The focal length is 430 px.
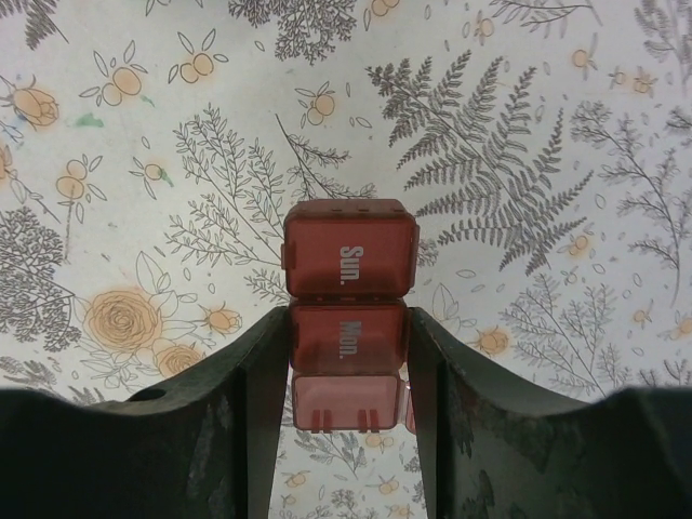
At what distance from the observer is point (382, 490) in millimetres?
312

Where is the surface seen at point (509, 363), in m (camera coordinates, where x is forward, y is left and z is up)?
(0.288, -0.109, -0.068)

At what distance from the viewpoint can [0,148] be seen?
20.2 centimetres

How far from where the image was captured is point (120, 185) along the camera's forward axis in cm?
21.5

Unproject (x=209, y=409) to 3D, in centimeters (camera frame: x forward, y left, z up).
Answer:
(6.8, 2.3, -2.3)

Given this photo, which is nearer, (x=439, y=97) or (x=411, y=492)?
(x=439, y=97)

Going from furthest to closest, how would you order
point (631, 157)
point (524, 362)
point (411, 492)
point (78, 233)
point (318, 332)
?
point (411, 492) → point (524, 362) → point (631, 157) → point (78, 233) → point (318, 332)

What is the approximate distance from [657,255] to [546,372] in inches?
4.17

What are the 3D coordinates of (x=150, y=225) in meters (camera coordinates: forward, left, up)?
(0.224, 0.106, 0.021)

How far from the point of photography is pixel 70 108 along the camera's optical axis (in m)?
0.200

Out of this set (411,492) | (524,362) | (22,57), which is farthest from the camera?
(411,492)

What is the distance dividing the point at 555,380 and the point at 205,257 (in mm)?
250

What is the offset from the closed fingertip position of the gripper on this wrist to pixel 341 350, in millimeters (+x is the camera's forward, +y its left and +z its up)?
(-12, 1, -9)

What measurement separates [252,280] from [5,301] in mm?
132

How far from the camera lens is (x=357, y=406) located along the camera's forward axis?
0.146 metres

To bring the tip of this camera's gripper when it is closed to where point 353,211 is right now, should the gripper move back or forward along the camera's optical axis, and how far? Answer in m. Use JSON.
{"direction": "back", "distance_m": 0.024}

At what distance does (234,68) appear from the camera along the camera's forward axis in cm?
20.4

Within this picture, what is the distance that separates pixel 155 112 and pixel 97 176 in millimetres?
44

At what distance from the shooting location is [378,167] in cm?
23.0

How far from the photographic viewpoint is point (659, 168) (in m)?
0.254

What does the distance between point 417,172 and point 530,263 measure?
0.312 feet

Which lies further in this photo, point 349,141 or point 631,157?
point 631,157

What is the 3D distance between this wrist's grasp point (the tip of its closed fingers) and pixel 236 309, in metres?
0.118

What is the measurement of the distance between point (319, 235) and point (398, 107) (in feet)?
0.417

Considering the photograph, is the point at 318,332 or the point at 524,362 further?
the point at 524,362

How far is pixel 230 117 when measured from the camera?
0.211 metres

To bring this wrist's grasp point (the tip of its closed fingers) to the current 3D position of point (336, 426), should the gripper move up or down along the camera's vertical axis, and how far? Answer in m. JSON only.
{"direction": "down", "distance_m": 0.038}
